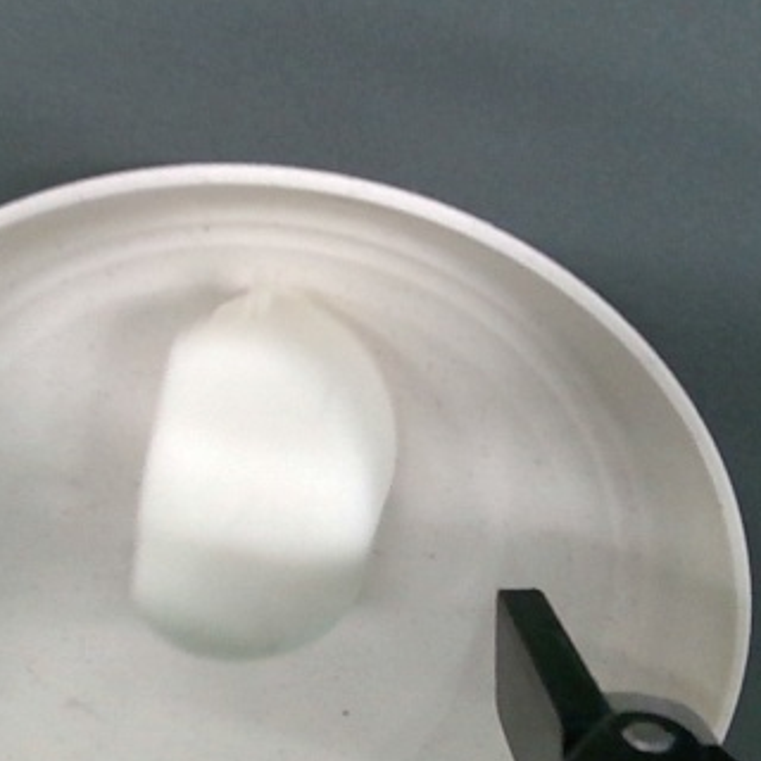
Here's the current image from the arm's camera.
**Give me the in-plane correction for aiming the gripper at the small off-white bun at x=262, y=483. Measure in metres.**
Right 0.004 metres, then up 0.025 metres.

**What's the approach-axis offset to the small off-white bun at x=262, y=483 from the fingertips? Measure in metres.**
0.022 metres.

